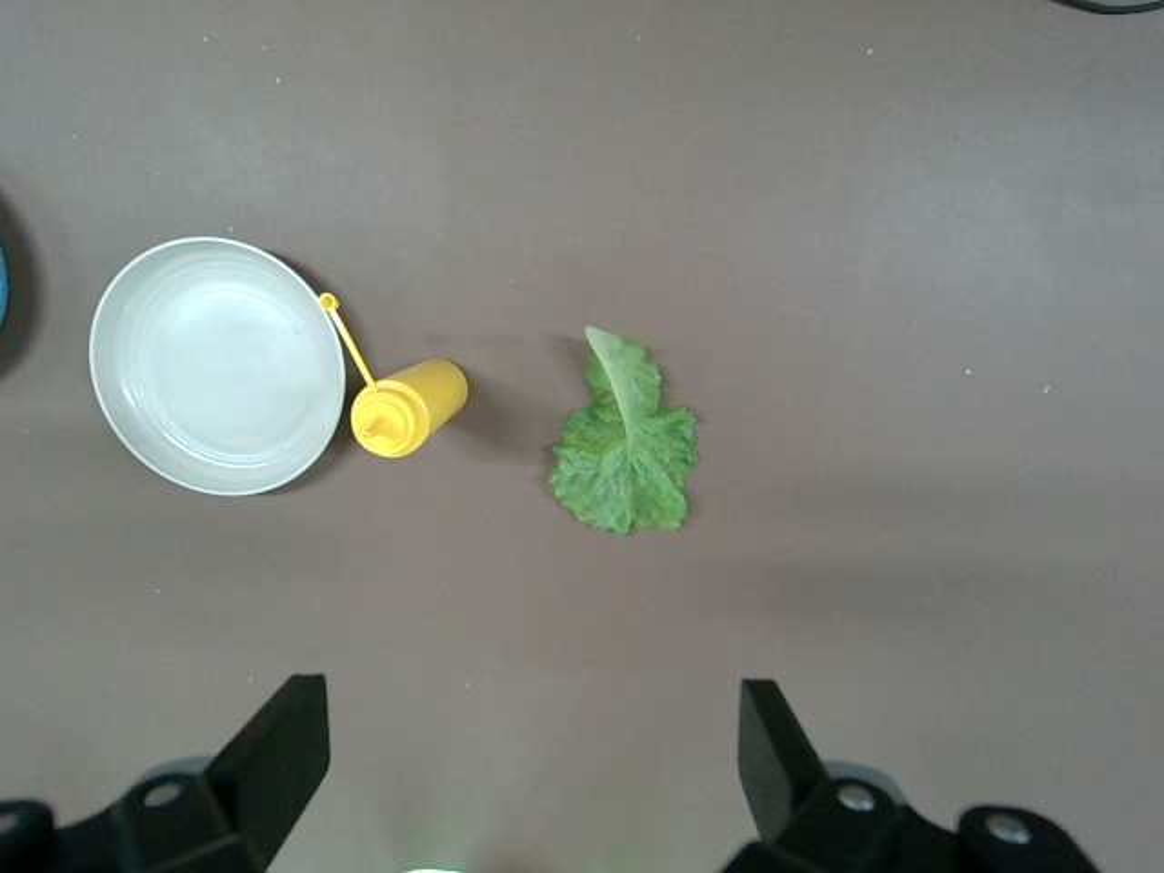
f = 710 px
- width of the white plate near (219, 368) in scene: 195 mm.
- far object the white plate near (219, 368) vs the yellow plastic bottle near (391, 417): The white plate.
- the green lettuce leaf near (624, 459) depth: 547 mm.
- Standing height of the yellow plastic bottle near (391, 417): 153 mm.
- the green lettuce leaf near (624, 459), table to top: 40 mm.
